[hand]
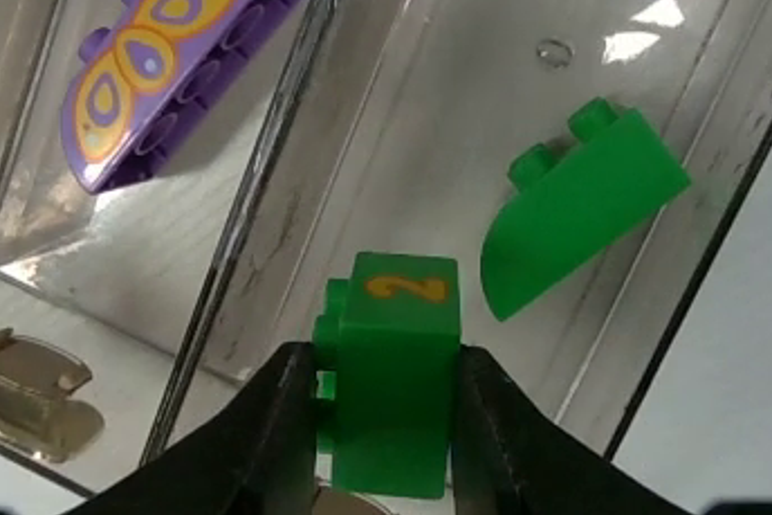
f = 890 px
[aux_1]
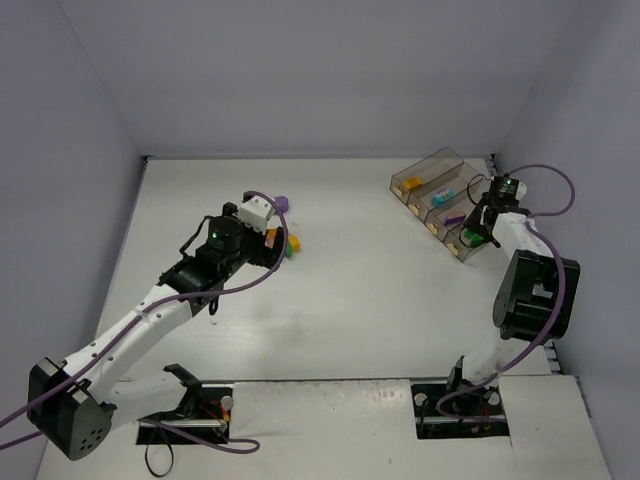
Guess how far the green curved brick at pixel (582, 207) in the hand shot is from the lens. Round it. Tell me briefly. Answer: It's roughly 17 cm from the lens.
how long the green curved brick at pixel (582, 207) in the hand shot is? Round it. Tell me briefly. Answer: Around 4 cm long.
